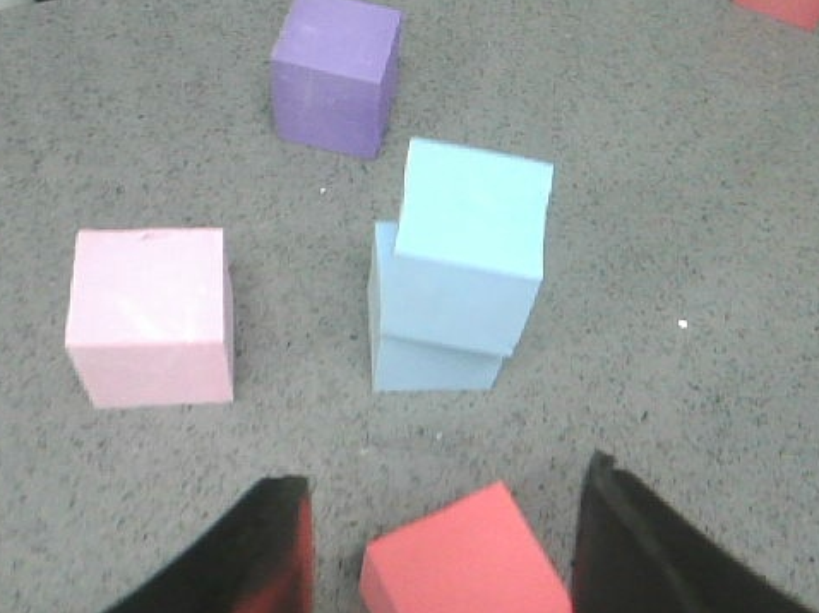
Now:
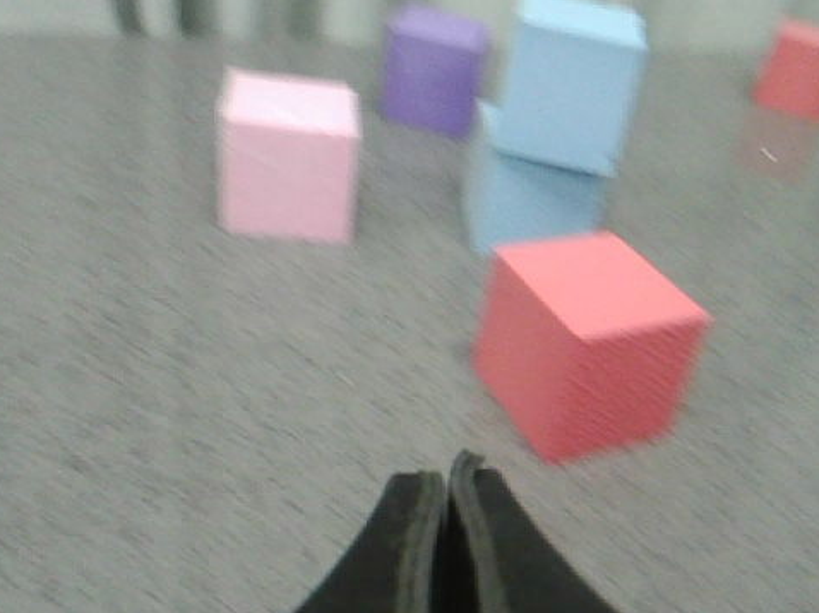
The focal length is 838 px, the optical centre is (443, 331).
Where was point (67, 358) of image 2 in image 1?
out of view
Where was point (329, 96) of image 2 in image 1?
[193, 261]
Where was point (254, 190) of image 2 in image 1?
[119, 381]
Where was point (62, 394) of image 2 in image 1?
out of view
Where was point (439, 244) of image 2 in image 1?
[336, 381]
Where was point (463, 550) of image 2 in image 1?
on the gripper
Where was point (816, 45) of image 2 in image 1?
out of view
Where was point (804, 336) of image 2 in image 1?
[714, 473]
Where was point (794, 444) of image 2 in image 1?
out of view
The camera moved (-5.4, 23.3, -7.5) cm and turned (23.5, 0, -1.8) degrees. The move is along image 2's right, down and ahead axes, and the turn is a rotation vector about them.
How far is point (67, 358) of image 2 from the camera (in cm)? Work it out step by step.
In image 1: out of view, so can't triangulate
Depth by eye ≈ 32.9 cm
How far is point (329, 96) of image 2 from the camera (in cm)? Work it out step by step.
In image 1: (193, 261)
Lens distortion: small
Corrected for the turn = (193, 261) rotated by (-23.5, 0, 1.8) degrees = (177, 606)
Parallax in y = 606 - 96 = 510 px
Pixels from centre = 606 - 331 = 275 px
Depth = (focal length × move down - pixels from centre × move ahead) / parallax = (838 × 23.3 - 275 × (-7.5)) / 510 = (19525.4 - (-2062.5)) / 510 = 21587.9 / 510 = 42.3 cm
